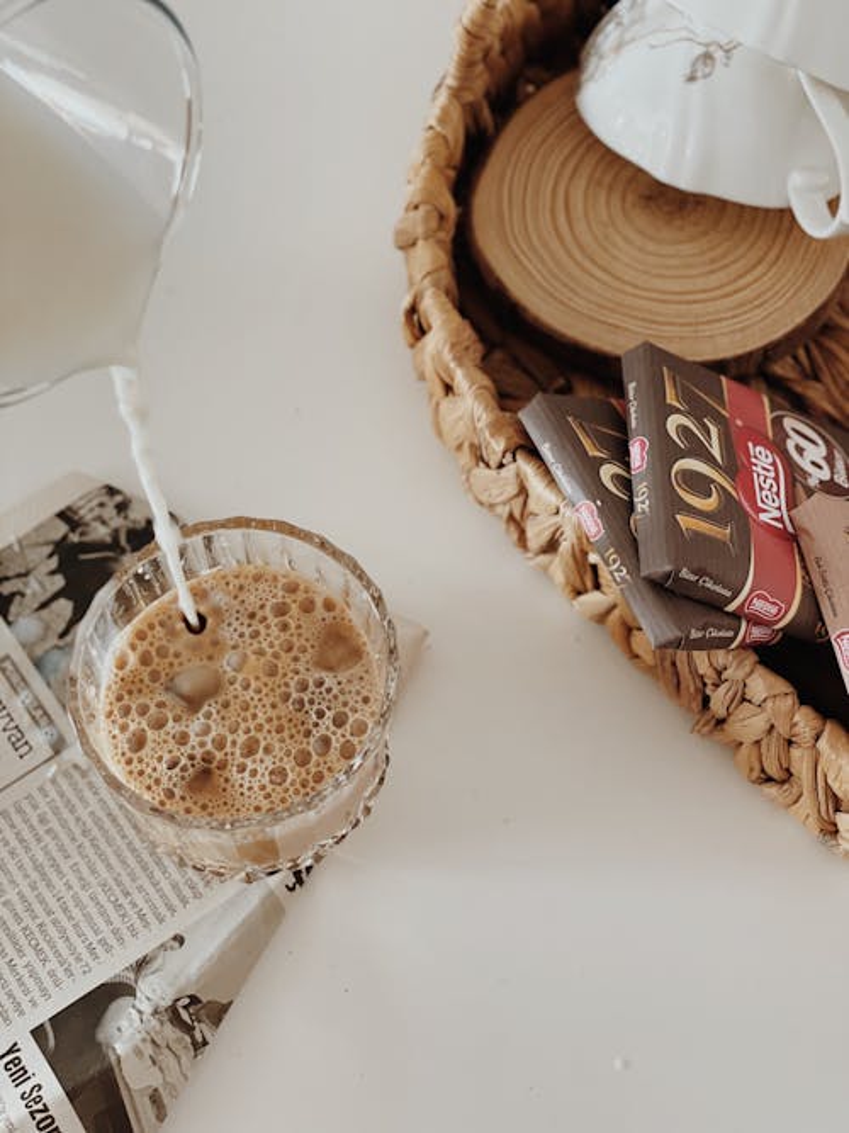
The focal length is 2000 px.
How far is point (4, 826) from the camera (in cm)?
53.2
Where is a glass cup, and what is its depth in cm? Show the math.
Pixel: (303, 814)
Edges: (211, 525), (269, 872)
Size in the image = sqrt((269 - 211)^2 + (872 - 525)^2) = 352 px
Physical size: about 9.1 cm
Distance = focal length * physical size / size in the image = 2000 * 9.1 / 352 = 51.7 cm
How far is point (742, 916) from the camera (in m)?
0.529
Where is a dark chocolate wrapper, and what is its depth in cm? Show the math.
Pixel: (608, 517)
Edges: (540, 394), (700, 646)
Size in the image = sqrt((700 - 540)^2 + (646 - 394)^2) = 299 px
Physical size: about 7.5 cm
Distance = focal length * physical size / size in the image = 2000 * 7.5 / 299 = 50.2 cm
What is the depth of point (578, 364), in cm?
58.4
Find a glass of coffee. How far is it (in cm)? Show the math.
Pixel: (238, 695)
Edges: (238, 872), (241, 518)
Size in the image = sqrt((241 - 238)^2 + (872 - 518)^2) = 354 px
Physical size: about 9.2 cm
Distance = focal length * physical size / size in the image = 2000 * 9.2 / 354 = 52.0 cm
